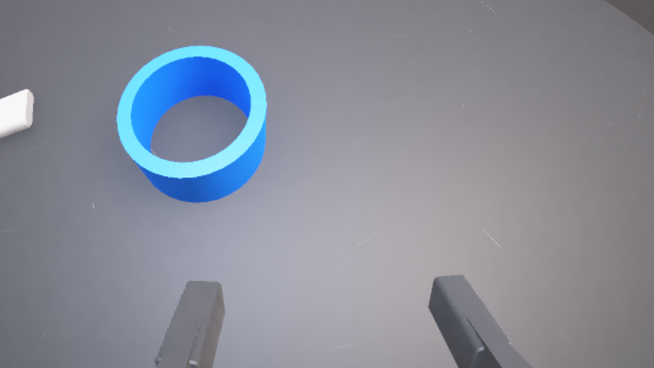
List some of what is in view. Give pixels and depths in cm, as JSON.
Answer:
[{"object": "charger", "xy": [6, 116], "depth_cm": 22.1}]

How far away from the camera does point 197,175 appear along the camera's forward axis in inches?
7.84

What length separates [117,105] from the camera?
25.6cm

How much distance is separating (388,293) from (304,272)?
0.059 m

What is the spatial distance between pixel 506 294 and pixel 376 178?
13.4 centimetres

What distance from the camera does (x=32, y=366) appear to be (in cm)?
18.1

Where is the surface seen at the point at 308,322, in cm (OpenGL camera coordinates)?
(-1.1, -8.8, -22.8)

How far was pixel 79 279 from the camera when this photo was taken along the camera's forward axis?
21.0cm

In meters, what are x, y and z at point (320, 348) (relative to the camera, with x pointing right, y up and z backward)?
(-0.004, -0.105, -0.223)

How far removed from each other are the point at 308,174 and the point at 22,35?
0.318 m

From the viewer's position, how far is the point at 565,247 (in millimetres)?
276

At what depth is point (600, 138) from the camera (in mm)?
329

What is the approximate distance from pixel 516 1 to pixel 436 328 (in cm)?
38.4

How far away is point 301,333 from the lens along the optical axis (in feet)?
0.737

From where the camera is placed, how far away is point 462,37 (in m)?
0.337
